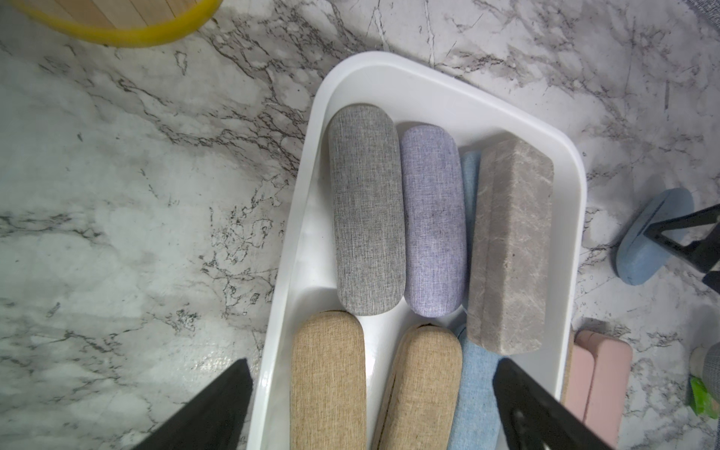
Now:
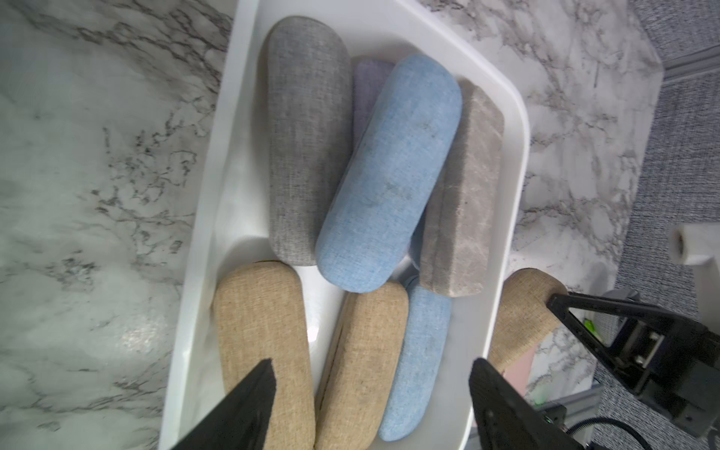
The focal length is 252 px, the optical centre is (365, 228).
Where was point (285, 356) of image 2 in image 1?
[345, 405]
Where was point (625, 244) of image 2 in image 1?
out of view
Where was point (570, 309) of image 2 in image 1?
moved
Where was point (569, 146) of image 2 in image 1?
[640, 174]
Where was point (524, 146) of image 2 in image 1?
[581, 189]
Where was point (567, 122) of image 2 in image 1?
[634, 150]
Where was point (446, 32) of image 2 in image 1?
[486, 100]
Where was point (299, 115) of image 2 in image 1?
[355, 185]
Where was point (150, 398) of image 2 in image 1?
hidden
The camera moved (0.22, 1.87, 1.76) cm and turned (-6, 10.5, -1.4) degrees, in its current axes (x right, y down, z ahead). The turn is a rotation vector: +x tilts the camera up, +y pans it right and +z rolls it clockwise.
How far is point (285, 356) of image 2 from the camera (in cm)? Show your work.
Match in image 1: (345, 405)
Lens distortion: small, but non-square pixels can throw off triangulation
Estimated depth: about 17.8 cm
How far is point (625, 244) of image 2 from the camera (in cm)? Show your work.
Match in image 1: out of view, so can't triangulate
Estimated depth: about 58.5 cm
